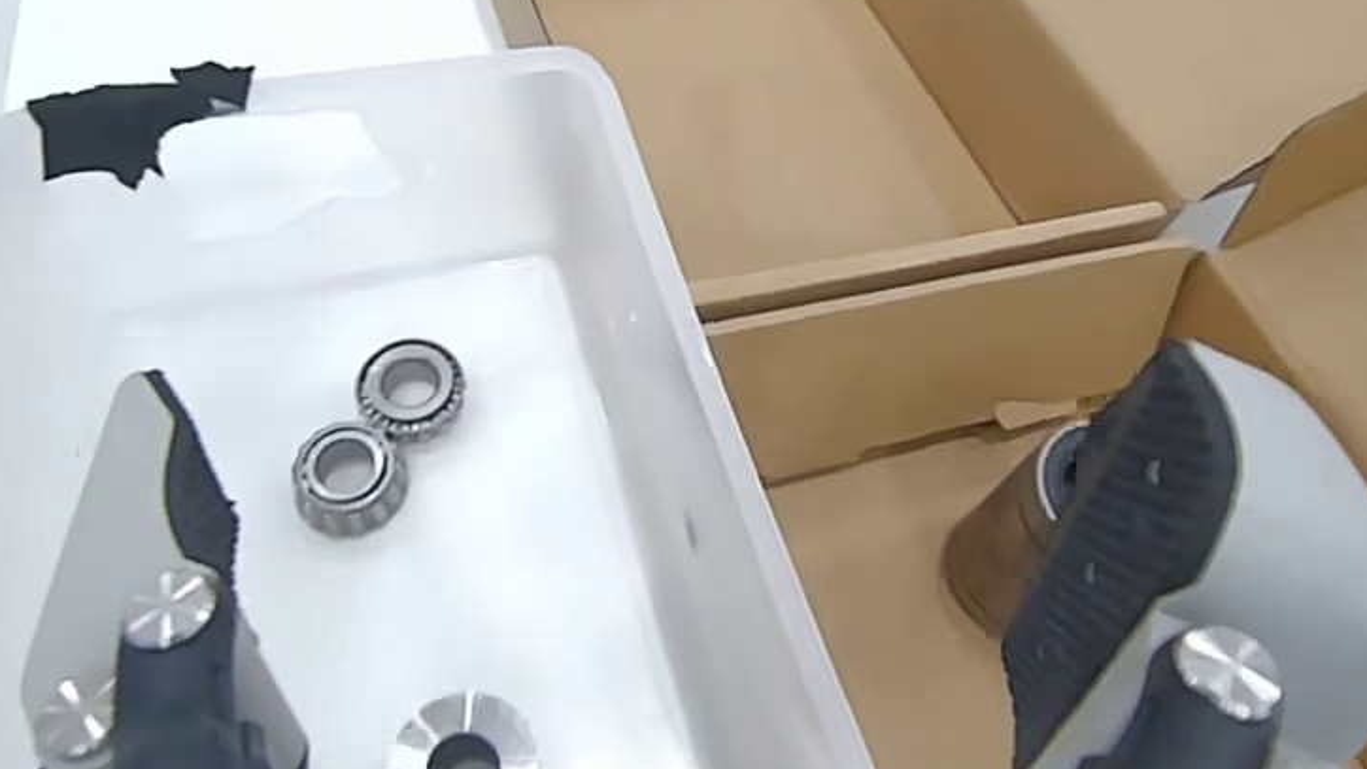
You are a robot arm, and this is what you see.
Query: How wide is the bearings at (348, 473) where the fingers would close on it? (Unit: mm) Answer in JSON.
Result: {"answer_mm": 37}
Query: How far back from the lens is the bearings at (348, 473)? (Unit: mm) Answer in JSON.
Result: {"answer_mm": 312}
